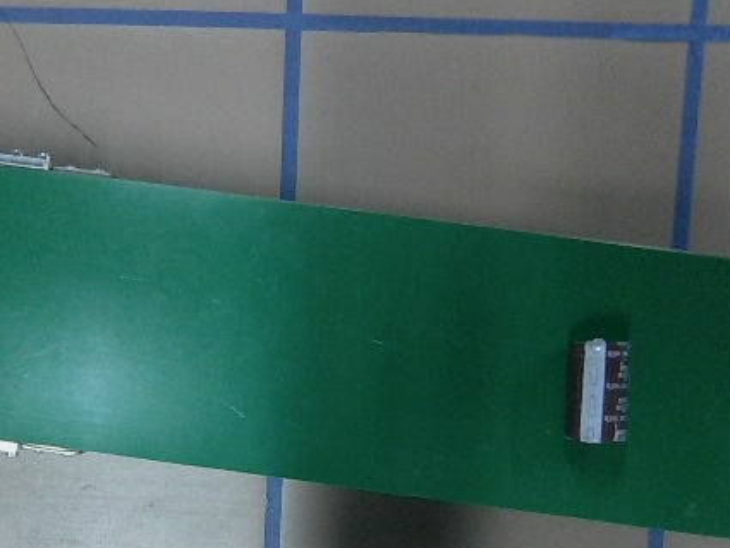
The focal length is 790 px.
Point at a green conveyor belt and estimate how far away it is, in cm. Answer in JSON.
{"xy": [382, 353], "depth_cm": 43.1}
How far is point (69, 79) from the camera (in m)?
0.496
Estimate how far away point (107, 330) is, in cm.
43.2
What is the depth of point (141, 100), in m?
0.495
